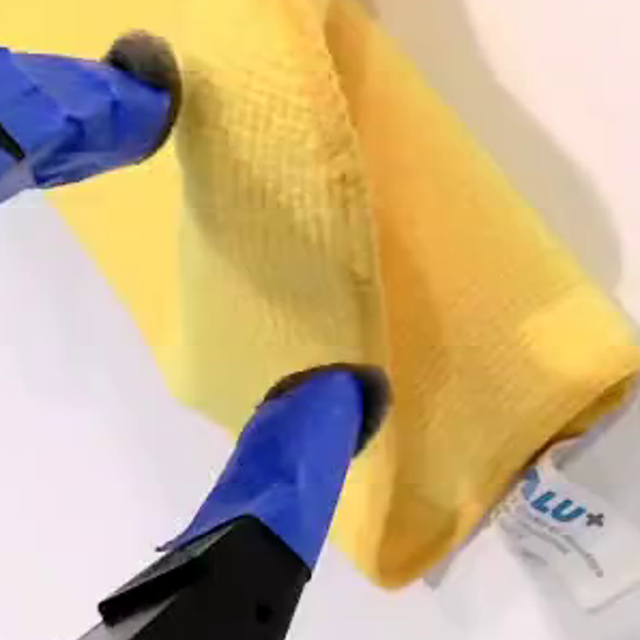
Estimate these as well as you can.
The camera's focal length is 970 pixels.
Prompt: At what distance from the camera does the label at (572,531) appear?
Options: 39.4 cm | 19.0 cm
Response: 19.0 cm

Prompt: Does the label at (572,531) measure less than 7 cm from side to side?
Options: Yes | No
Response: Yes

